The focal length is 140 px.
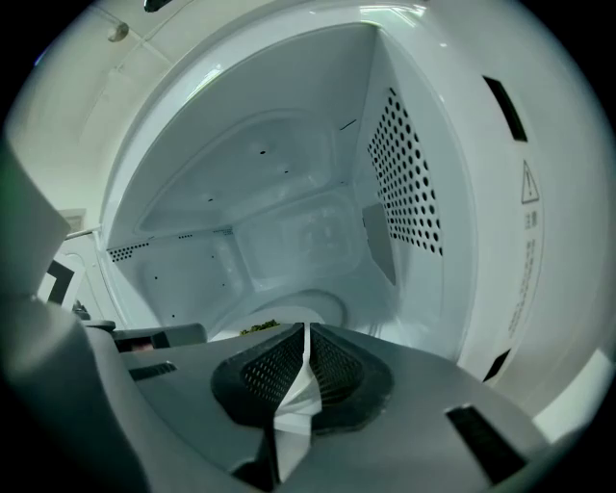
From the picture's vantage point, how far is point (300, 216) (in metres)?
0.292

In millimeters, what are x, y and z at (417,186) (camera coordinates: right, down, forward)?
(42, -24, 46)

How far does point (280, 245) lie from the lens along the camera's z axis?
1.046 feet

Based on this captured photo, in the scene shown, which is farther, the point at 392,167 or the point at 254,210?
the point at 254,210

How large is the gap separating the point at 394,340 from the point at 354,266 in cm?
19.0

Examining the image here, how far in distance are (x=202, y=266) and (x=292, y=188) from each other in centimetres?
22.8

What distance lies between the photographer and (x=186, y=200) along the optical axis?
0.484 ft

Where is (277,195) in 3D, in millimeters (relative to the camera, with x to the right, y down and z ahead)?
(-54, -94, 247)

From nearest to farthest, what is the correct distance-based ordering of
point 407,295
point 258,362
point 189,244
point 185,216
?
point 258,362
point 407,295
point 185,216
point 189,244

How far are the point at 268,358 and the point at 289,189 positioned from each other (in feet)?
0.761

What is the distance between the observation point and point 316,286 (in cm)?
28.1

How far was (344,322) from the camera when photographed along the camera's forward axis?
164 mm

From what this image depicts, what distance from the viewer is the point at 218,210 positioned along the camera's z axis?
222mm

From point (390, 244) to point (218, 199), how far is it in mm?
223

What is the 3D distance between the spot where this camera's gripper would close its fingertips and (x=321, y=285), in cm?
17.4

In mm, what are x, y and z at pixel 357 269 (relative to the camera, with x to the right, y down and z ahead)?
(100, 41, 283)

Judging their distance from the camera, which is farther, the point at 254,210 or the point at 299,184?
the point at 254,210

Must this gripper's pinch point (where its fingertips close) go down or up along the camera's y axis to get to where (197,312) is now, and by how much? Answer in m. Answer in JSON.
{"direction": "down", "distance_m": 0.060}

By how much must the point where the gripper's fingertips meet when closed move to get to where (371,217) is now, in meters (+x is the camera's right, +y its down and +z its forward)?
(0.073, -0.087, 0.037)

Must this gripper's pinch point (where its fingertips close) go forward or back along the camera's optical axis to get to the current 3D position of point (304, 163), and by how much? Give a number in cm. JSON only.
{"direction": "forward", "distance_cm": 5.9}

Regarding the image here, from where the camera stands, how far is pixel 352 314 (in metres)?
0.173

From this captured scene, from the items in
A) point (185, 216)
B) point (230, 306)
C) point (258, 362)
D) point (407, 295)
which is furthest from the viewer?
point (230, 306)

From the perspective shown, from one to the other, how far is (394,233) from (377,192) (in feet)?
0.111

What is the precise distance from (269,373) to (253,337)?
0.076 ft

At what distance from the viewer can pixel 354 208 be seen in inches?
10.20

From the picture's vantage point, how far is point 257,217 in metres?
0.309

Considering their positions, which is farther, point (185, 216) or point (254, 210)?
point (254, 210)
